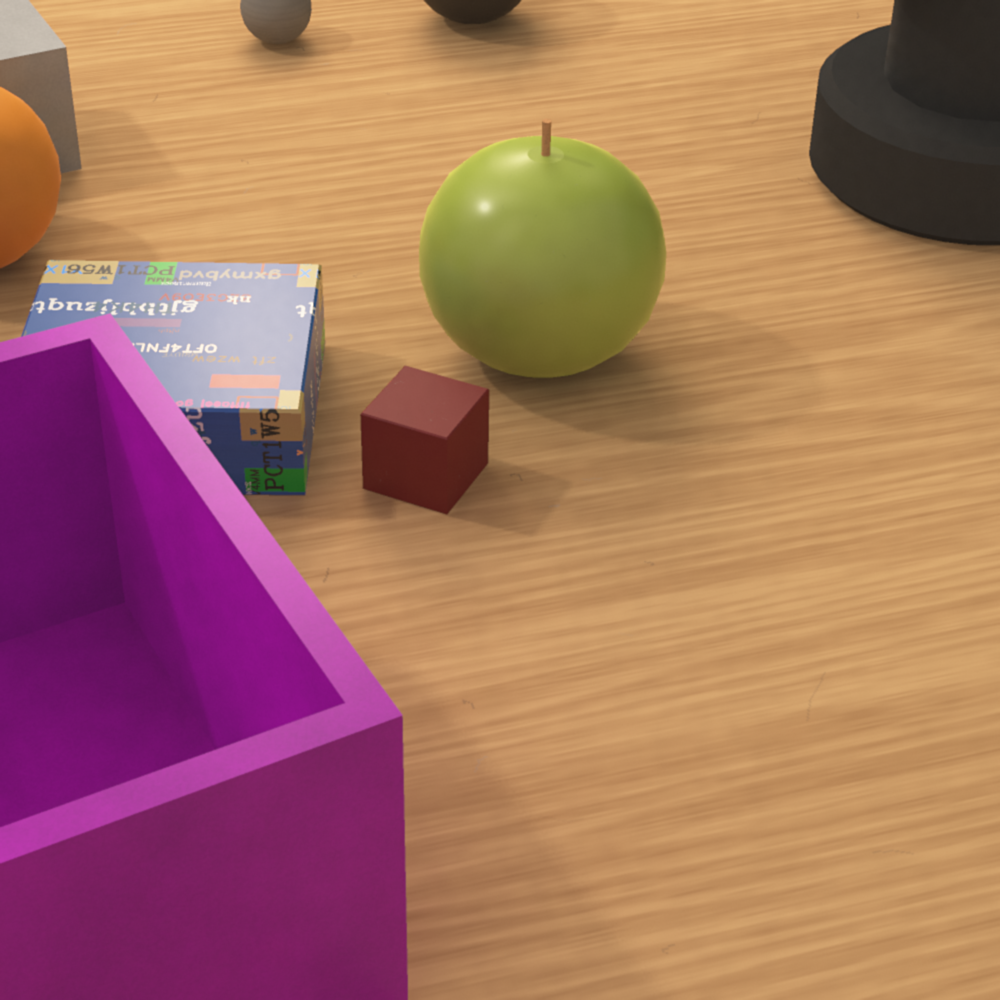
Q: Checking: how far is the cube at (425, 439) from my camera right now? A rough figure will do.
A: About 51 centimeters.
Q: What's the camera depth reading for the spot at pixel (662, 211)? A rough figure will do.
A: About 65 centimeters.
Q: How far does the camera sit from the spot at pixel (139, 550)? A rough figure will do.
A: About 46 centimeters.
Q: Between the cube at (425, 439) and the spot at pixel (535, 621), how far is it? A rough figure will do.
A: About 6 centimeters.
Q: Who is nearer to the camera, the spot at pixel (241, 518) or the spot at pixel (535, 621)?
A: The spot at pixel (241, 518).
Q: which one closer to camera, the spot at pixel (922, 456) or the spot at pixel (104, 897)?
A: The spot at pixel (104, 897).
Q: Give me the depth of the spot at pixel (475, 321). A rough figure will do.
A: About 54 centimeters.
Q: Tell me the distance between the spot at pixel (922, 456) and the spot at pixel (241, 518). A rough figure will do.
A: About 23 centimeters.
